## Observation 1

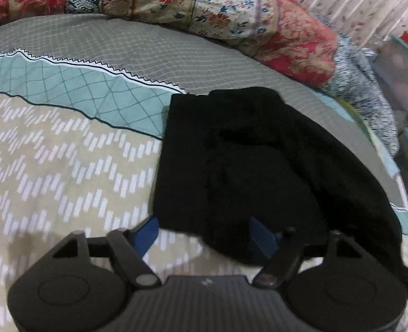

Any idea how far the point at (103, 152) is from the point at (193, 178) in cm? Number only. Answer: 8.2
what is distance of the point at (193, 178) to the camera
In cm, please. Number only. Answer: 17.1
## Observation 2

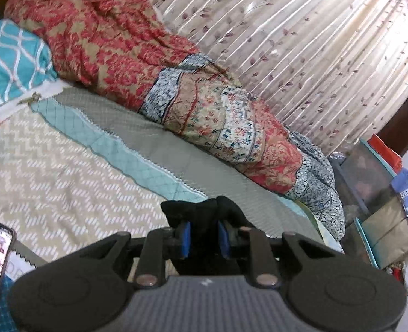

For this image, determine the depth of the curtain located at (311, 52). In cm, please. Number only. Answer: 97.6
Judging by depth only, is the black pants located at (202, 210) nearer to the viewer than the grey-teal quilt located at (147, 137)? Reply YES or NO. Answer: YES
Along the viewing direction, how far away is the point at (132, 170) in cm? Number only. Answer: 42.9
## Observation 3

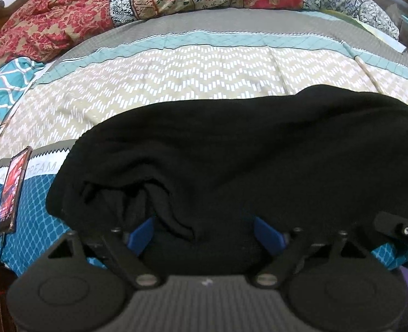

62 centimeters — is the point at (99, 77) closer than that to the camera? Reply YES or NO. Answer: YES
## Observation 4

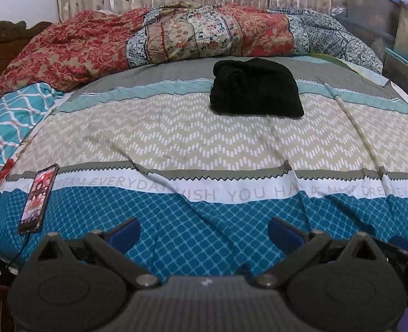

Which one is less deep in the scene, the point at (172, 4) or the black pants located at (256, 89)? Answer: black pants located at (256, 89)
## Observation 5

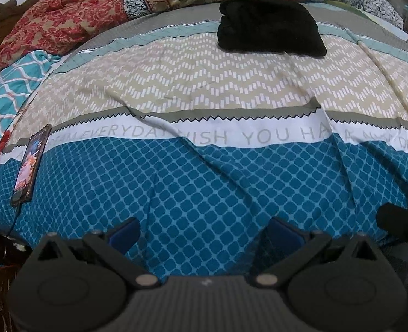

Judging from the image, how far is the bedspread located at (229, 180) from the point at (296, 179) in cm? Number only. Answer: 6.2
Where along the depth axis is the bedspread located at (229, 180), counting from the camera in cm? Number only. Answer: 18.4
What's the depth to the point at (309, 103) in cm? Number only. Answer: 21.3
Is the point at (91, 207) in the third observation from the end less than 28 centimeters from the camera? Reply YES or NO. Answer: YES
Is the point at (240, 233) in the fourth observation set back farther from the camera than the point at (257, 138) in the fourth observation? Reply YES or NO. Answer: NO
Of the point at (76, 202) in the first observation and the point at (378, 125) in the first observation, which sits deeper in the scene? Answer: point at (378, 125) in the first observation
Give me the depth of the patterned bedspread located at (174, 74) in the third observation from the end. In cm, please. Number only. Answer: 30.5
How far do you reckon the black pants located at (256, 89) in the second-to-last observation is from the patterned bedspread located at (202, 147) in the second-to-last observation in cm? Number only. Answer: 17.6
